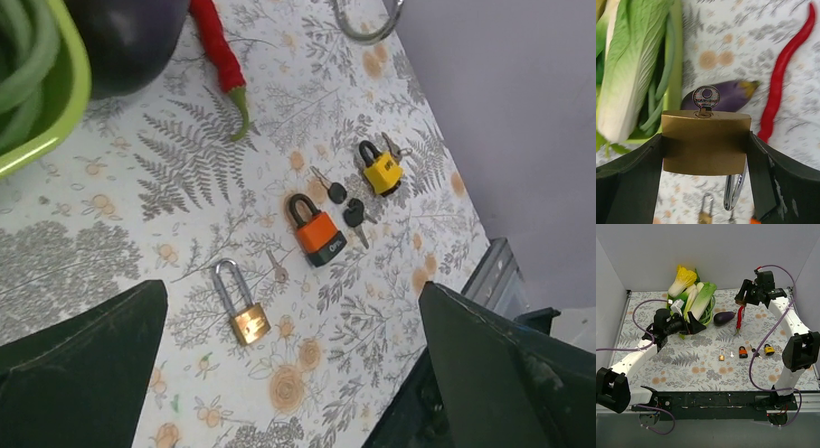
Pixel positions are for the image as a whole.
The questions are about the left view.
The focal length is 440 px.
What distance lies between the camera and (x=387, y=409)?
47.4 centimetres

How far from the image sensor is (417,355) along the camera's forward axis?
0.531 meters

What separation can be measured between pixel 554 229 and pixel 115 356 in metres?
0.768

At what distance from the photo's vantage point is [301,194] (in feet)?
1.460

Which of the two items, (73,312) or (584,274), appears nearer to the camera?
(73,312)

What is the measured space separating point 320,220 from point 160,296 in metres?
0.304

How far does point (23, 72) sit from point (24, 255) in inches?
4.68

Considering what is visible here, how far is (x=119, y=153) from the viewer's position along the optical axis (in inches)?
13.21

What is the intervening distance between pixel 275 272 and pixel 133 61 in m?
0.212

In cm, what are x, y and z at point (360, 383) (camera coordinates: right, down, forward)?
(6.6, 16.7, 45.3)

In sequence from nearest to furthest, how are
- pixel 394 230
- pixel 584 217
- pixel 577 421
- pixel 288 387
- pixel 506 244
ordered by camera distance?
pixel 577 421 → pixel 288 387 → pixel 394 230 → pixel 584 217 → pixel 506 244

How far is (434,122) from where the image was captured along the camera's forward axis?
0.701 meters

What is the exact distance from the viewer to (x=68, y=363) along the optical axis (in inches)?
3.38

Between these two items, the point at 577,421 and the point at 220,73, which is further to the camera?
the point at 220,73

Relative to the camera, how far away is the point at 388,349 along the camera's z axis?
1.626 feet

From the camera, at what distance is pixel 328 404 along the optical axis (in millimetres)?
417

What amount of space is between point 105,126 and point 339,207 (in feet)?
0.845

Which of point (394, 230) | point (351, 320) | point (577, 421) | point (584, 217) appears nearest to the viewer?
point (577, 421)

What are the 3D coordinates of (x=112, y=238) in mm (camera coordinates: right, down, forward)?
(-134, 10, 316)

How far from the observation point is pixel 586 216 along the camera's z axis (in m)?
0.679

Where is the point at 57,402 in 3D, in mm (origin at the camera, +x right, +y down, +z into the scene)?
(-46, 34, 82)

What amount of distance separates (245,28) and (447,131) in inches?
16.50

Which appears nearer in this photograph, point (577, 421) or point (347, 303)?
point (577, 421)
